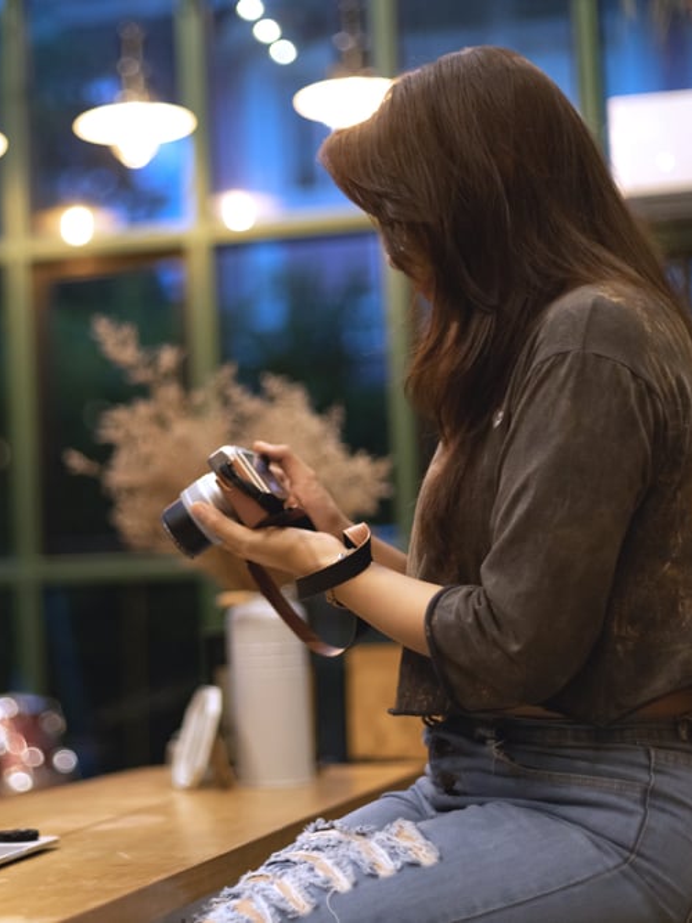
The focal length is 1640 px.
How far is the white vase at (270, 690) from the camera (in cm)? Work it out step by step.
Opposite edges: (258, 594), (271, 787)
Real size ≈ 35.6 cm
Apparent size = √((271 - 258)² + (787 - 594)²) = 193 px
Distance from the camera = focal length × real size / apparent size = 1640 × 35.6 / 193 = 302.5 cm
